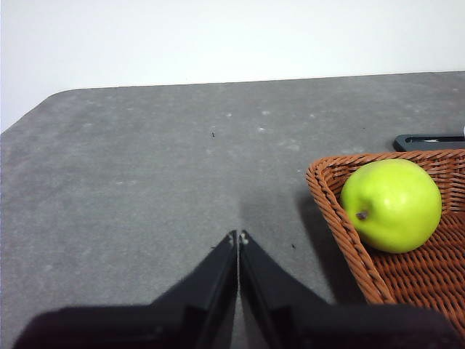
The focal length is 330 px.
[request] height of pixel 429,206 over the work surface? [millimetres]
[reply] approx. 65 mm
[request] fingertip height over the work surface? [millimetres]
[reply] approx. 122 mm
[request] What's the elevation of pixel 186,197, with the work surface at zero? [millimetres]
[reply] approx. 0 mm
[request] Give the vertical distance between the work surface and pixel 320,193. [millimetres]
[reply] approx. 64 mm
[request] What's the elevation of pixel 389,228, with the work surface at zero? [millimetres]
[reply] approx. 56 mm
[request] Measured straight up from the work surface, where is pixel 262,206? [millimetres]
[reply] approx. 0 mm
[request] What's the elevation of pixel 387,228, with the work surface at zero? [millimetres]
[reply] approx. 55 mm
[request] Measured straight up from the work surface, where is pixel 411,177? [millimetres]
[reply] approx. 79 mm
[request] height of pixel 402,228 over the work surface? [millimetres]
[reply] approx. 56 mm
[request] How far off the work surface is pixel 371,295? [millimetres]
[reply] approx. 59 mm
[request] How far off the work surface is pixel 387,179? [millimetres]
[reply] approx. 79 mm
